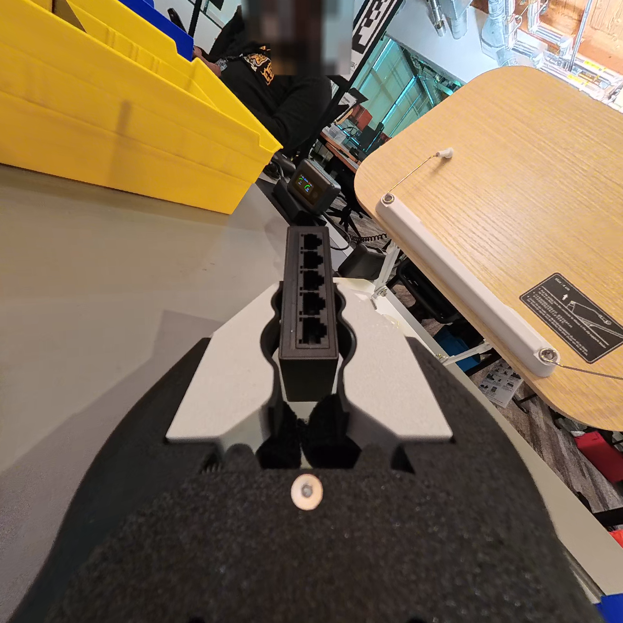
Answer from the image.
Input: Okay, the black switch at (x=308, y=303) versus pixel (x=621, y=84): which one's closer to the camera?
Output: The black switch at (x=308, y=303)
Input: Estimate depth: pixel (x=574, y=334). Report lengths in cm.
Output: About 21.3cm
Input: What's the distance to pixel (x=555, y=358) from the camera position? Report lengths in cm.
Output: About 19.4cm
Input: Find which of pixel (x=81, y=265) and pixel (x=0, y=265) lies farther from the camera.
Output: Pixel (x=81, y=265)
Input: Determine the distance from pixel (x=266, y=91) to the black switch at (x=308, y=303). Report lengths in cm.
Output: About 128.1cm
Input: I'm trying to figure out if pixel (x=201, y=350) or pixel (x=266, y=91) is closer to the camera. Which?
Output: Pixel (x=201, y=350)
